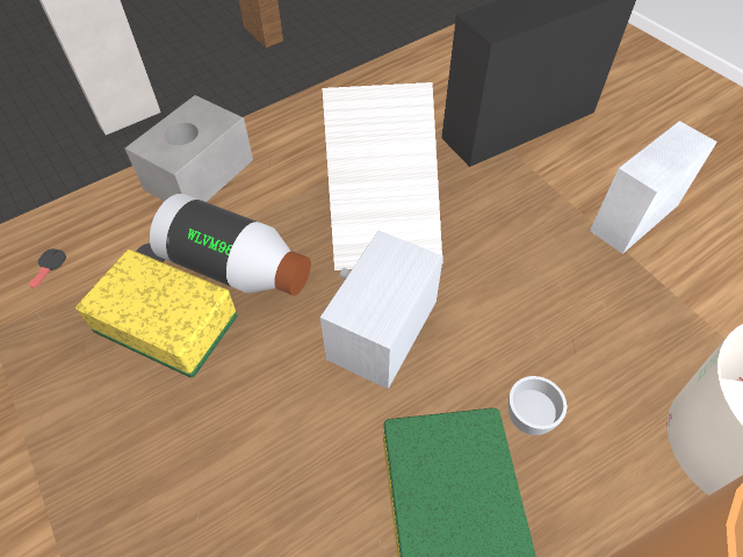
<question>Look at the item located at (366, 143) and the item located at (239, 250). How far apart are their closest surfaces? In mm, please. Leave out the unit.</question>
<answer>28</answer>
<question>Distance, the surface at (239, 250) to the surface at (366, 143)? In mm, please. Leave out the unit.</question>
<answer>131</answer>
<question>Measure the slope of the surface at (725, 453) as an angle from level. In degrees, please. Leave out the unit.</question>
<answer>88</answer>
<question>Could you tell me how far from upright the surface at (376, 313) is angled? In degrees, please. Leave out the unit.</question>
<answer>90</answer>
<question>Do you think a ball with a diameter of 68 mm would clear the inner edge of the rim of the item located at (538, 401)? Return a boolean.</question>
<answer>false</answer>
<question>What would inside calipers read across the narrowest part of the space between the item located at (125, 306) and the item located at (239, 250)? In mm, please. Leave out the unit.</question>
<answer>9</answer>
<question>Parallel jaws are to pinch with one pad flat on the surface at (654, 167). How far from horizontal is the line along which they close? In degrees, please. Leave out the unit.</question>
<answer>90</answer>
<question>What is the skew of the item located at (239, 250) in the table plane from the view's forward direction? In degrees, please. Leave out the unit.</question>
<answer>64</answer>
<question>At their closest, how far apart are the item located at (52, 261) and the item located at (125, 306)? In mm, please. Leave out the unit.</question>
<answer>65</answer>
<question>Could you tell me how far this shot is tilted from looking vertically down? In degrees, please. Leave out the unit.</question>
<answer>36</answer>
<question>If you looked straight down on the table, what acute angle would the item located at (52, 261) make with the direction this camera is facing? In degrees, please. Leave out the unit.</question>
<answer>15</answer>
